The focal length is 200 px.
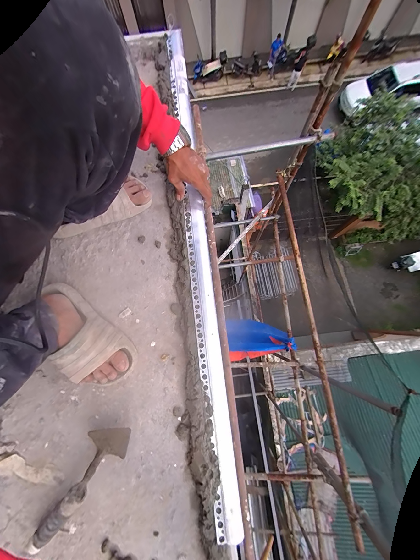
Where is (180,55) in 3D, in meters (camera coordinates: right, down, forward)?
(-0.086, -0.648, 0.580)

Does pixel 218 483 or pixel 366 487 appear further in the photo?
pixel 366 487

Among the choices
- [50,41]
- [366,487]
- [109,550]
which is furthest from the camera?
[366,487]

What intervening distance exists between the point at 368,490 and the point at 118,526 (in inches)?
95.86

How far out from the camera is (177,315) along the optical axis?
1.440 feet

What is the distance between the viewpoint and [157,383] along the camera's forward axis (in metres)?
0.413

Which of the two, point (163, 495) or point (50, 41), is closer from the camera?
point (50, 41)

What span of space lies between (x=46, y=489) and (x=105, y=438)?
15.6 cm

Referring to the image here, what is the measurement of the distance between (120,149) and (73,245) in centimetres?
34.4

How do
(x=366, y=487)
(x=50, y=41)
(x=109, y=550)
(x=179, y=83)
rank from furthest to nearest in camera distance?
(x=366, y=487), (x=179, y=83), (x=109, y=550), (x=50, y=41)

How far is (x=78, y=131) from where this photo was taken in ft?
0.525

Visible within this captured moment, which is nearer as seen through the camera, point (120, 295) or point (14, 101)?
point (14, 101)

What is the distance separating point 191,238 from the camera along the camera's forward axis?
461mm

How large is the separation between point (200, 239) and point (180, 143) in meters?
0.189

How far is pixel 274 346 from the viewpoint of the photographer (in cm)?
230.4

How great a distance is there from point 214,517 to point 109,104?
59.5 centimetres

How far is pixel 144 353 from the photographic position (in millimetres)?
425

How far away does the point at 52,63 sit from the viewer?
4.99 inches

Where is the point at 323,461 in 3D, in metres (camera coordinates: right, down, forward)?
(1.067, 1.717, 1.901)

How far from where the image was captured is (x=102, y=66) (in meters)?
0.144

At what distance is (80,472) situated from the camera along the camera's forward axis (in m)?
0.375

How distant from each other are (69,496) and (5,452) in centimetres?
17.7

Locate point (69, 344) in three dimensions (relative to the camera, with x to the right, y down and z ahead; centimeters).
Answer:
(-24.5, 11.2, 34.9)
